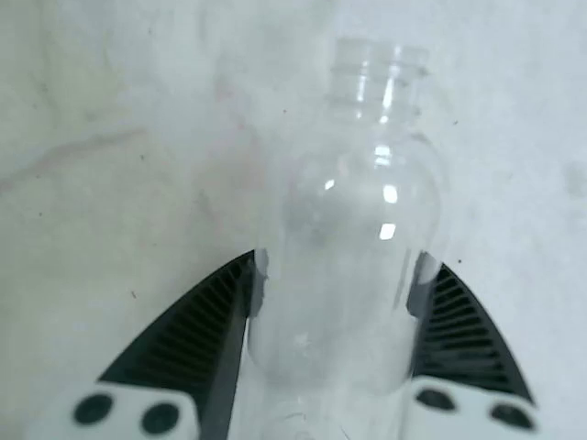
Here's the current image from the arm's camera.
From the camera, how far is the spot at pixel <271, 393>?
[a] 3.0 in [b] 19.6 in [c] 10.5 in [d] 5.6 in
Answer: d
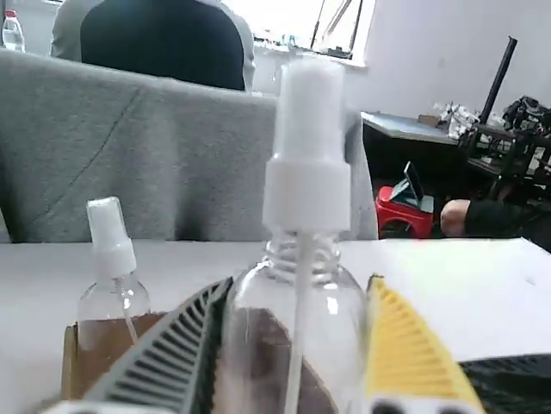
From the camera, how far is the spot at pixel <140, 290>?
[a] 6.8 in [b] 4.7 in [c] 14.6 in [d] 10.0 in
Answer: d
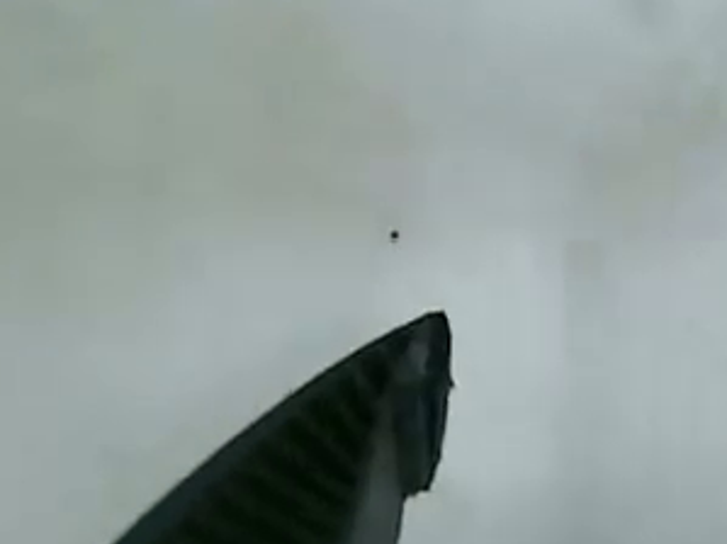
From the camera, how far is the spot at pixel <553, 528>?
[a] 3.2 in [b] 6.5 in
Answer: b
